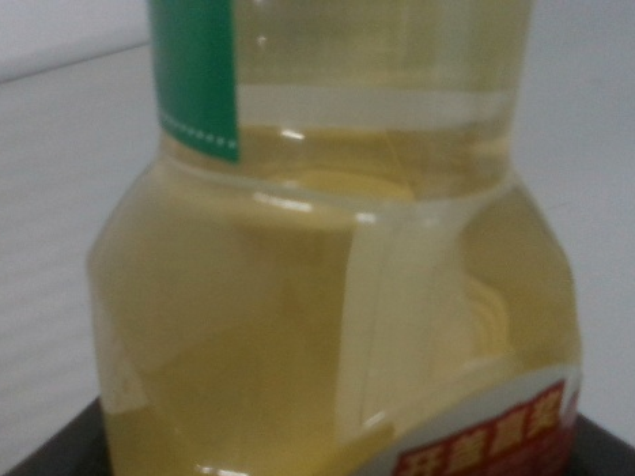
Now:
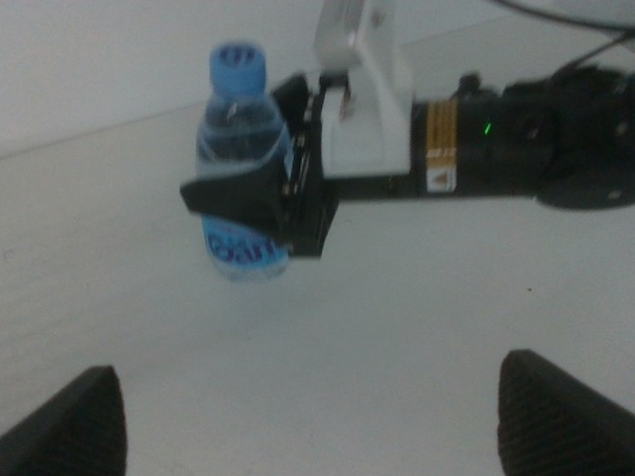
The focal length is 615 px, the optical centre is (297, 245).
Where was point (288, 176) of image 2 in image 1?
moved
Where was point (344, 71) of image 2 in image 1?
moved
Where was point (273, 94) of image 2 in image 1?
moved
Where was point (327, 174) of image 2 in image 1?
moved
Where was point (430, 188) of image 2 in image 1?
moved
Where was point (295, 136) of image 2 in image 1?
moved
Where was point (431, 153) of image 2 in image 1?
moved
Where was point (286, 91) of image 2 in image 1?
moved
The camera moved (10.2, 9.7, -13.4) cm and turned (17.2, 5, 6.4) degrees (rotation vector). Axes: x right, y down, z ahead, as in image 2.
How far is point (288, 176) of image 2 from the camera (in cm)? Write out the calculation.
In image 1: it moved, so can't triangulate
Depth by eye ~ 35.6 cm
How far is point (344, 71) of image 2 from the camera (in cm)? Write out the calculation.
In image 1: it moved, so can't triangulate
Depth by eye ~ 30.7 cm
